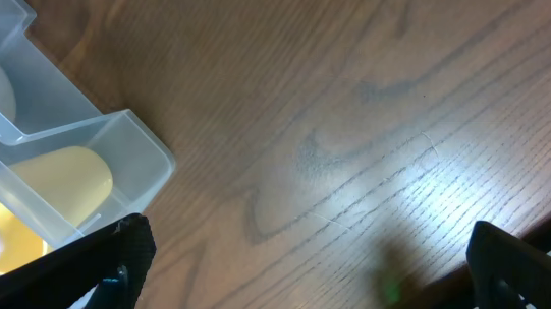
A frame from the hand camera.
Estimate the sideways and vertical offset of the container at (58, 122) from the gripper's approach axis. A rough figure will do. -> 224 millimetres to the left and 50 millimetres down
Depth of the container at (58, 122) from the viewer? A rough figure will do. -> 295 millimetres
